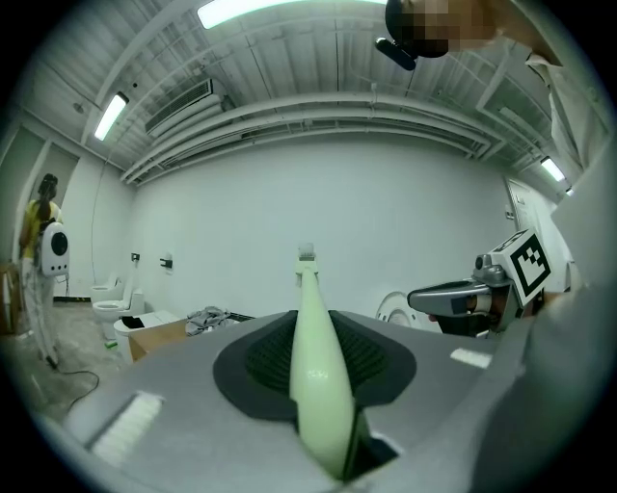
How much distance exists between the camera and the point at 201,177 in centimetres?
152.3

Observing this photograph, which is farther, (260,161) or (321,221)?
(260,161)

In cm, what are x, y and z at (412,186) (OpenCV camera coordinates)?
(94.9, -54.8, 116.1)

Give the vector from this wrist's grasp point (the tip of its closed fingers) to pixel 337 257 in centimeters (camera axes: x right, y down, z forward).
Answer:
(20.3, 5.1, 102.3)

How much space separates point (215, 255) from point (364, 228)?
141.0 centimetres

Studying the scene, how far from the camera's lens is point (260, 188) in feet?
4.43

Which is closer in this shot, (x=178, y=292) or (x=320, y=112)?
(x=320, y=112)

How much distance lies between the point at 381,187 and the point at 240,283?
5.022 ft

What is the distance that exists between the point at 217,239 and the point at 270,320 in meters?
1.52

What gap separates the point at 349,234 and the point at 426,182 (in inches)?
38.58

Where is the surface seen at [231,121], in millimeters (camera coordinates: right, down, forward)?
(-858, -1333, 1186)

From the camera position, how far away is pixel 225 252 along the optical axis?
4.196ft

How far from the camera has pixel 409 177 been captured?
3.867 feet

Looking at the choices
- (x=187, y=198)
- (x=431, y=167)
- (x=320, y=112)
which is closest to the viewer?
(x=320, y=112)

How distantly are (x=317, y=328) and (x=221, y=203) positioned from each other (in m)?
1.69

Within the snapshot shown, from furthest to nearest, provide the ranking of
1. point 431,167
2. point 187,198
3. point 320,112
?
point 187,198
point 431,167
point 320,112

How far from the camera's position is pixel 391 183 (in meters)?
1.19

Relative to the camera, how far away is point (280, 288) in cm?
115.0

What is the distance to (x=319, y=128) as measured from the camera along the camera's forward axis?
1.27m

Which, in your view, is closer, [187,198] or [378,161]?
[378,161]

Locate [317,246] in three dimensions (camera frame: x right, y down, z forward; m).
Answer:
(0.053, 0.021, 1.168)

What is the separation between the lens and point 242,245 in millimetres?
1264

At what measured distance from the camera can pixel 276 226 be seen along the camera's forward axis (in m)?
1.25

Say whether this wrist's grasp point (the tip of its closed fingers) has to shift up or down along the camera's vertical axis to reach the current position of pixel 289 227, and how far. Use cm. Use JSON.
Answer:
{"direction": "up", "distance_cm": 19.6}

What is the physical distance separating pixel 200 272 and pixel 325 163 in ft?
5.53

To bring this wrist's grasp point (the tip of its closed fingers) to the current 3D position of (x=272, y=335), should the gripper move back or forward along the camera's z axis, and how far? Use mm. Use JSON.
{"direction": "back", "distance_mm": 29}

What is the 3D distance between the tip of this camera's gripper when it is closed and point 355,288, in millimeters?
1060
